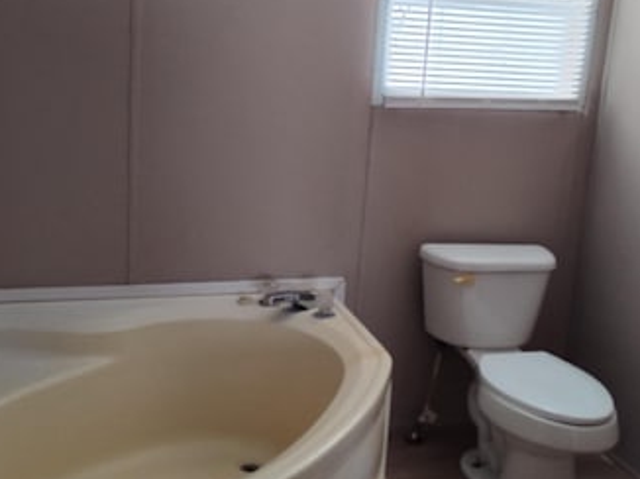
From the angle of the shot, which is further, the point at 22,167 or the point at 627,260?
the point at 627,260

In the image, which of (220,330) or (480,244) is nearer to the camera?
(220,330)

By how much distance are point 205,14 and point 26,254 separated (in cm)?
92

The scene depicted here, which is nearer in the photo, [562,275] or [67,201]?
[67,201]

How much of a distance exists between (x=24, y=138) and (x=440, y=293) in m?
1.44

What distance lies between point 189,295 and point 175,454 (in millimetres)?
498

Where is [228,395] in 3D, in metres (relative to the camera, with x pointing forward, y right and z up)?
(2.28, -0.29, -0.49)

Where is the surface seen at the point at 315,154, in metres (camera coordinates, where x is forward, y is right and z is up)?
(2.42, -0.02, 0.29)

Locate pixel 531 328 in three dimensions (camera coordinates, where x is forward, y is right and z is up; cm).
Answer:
(259, 75, -31)

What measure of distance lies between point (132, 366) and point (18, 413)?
355 millimetres

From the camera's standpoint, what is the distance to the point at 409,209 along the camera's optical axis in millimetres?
2571

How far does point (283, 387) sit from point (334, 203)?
0.65 meters

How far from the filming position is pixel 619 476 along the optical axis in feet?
8.53

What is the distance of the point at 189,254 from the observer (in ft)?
7.73

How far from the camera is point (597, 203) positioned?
271 cm

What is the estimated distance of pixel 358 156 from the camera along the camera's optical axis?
247 cm

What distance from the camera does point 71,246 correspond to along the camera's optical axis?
223 centimetres

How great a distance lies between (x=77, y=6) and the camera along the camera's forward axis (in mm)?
2068

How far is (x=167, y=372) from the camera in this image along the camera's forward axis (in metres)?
2.22

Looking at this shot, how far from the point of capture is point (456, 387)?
281cm

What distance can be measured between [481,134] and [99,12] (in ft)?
4.48
